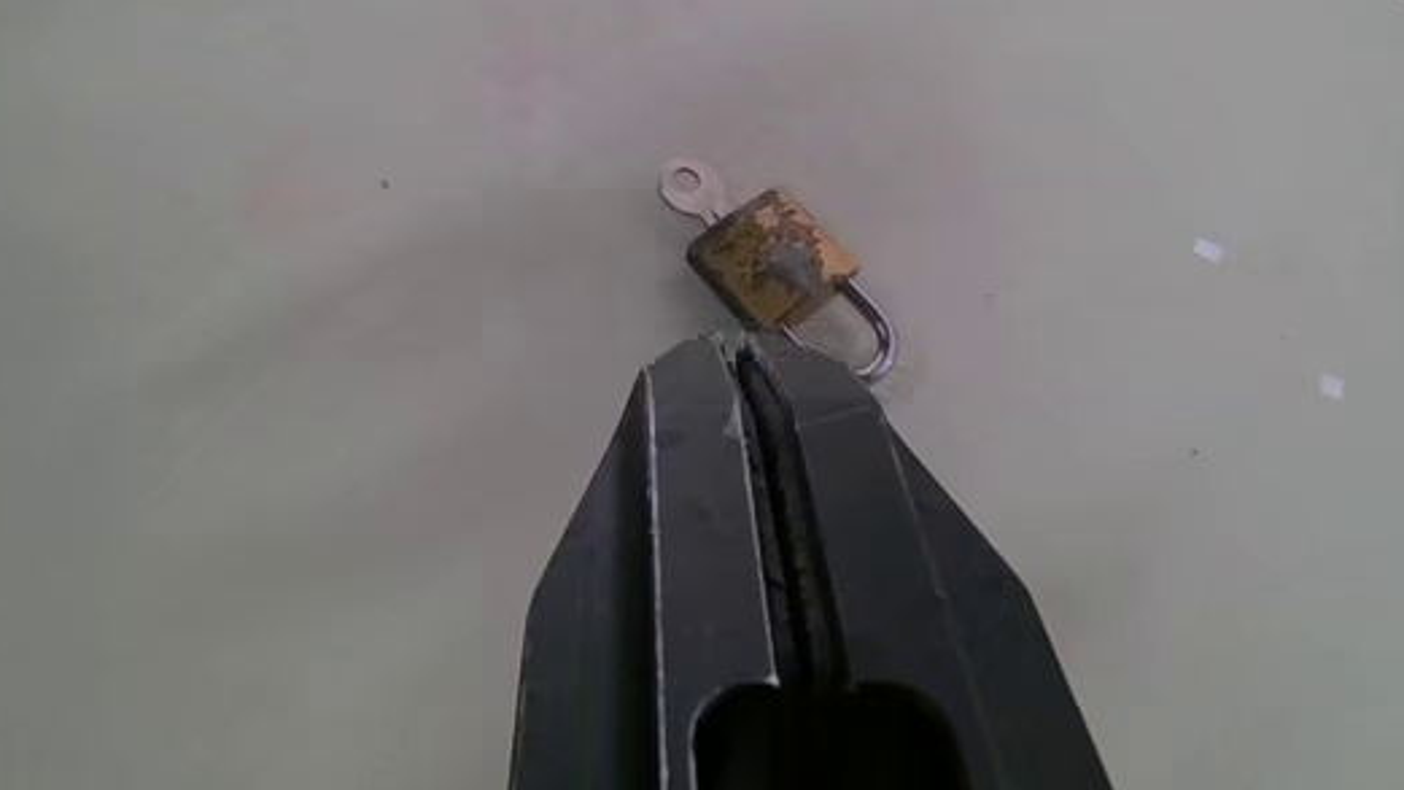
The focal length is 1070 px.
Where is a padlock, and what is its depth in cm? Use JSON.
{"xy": [766, 257], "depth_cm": 20.0}
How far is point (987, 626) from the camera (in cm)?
6.2
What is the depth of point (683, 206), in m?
0.208
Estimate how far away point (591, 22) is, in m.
0.228
